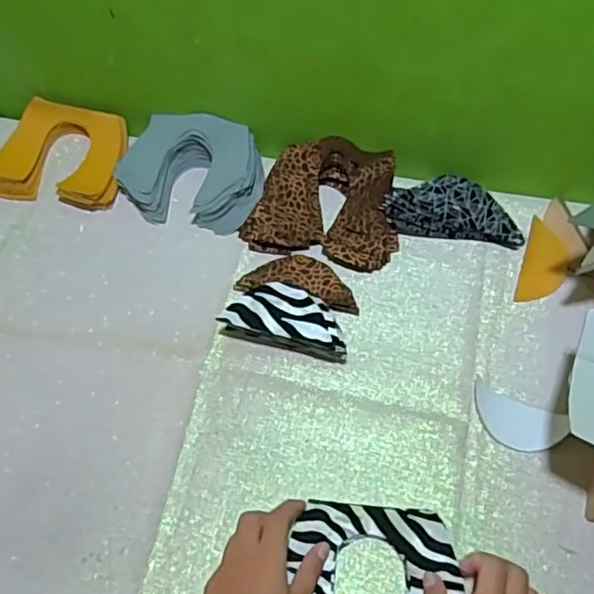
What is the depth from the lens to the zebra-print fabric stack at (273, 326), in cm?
62.1
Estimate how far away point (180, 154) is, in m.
0.695
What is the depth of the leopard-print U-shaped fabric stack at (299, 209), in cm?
69.1
